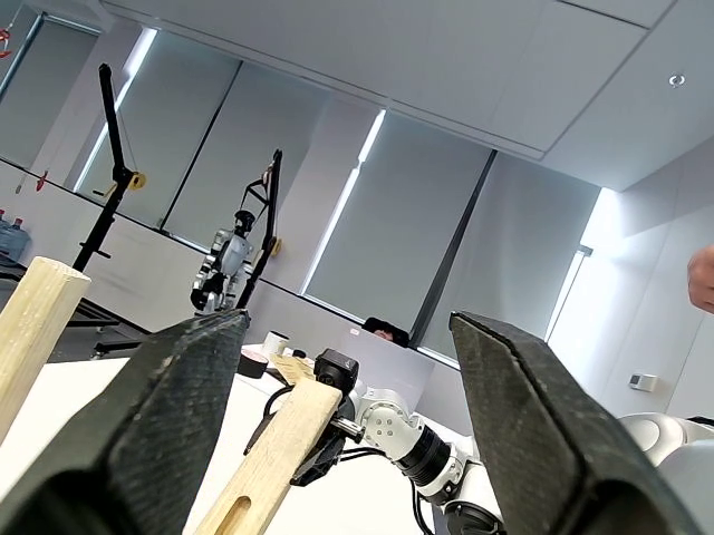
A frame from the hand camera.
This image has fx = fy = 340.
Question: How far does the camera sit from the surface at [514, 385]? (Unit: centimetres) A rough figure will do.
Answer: About 7 centimetres.

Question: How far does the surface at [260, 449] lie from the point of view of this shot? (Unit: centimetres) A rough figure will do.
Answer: About 26 centimetres.

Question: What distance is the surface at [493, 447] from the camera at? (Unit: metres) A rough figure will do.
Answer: About 0.07 metres.

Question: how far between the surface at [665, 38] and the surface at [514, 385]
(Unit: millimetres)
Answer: About 1901 millimetres.

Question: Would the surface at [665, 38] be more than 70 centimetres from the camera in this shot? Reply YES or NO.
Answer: YES.

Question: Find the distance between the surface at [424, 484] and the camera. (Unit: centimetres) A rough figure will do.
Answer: About 38 centimetres.

